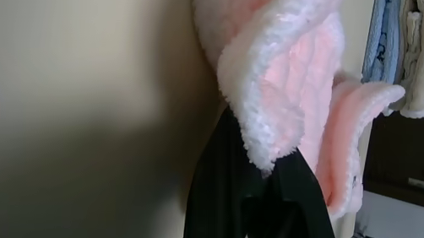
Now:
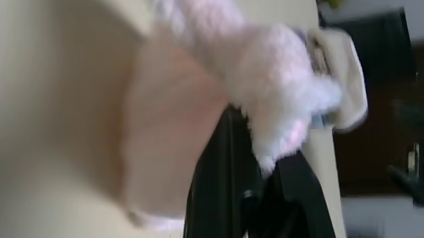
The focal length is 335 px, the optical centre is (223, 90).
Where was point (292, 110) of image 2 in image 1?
moved
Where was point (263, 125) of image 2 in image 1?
moved
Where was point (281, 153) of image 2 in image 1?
moved
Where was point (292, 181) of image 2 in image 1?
on the gripper
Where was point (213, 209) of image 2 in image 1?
on the gripper
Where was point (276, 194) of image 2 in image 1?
on the gripper
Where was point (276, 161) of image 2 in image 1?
on the gripper
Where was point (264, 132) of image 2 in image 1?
moved
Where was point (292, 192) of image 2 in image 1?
on the gripper
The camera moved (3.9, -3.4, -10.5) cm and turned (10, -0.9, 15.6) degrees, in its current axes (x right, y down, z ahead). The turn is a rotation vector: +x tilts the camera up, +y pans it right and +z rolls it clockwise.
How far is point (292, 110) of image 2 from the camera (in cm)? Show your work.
Same point in image 1: it moved, so can't triangulate
Depth by eye ≈ 10.0 cm
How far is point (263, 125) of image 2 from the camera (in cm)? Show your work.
Same point in image 1: it moved, so can't triangulate
Depth by eye ≈ 10.0 cm
